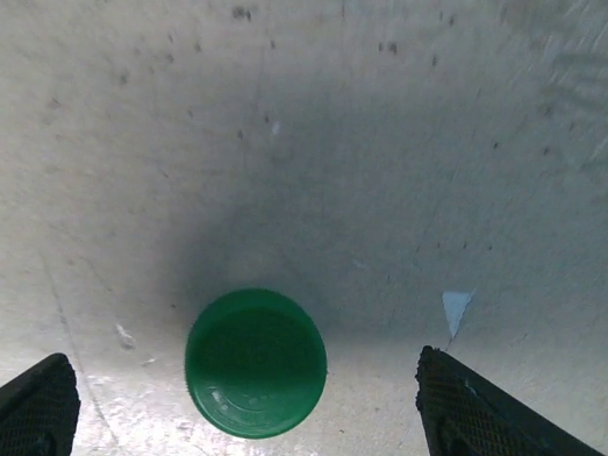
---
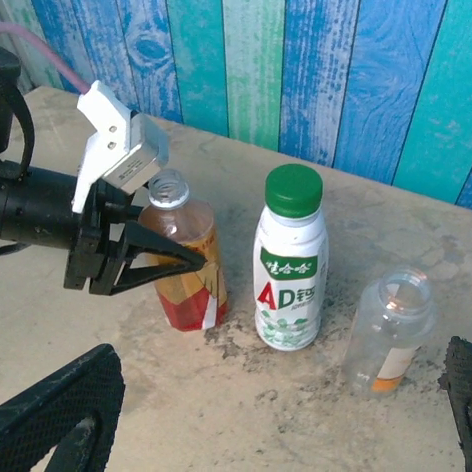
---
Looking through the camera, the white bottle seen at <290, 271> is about 12 inches away.
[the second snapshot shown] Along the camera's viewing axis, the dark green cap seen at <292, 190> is 10 inches out.
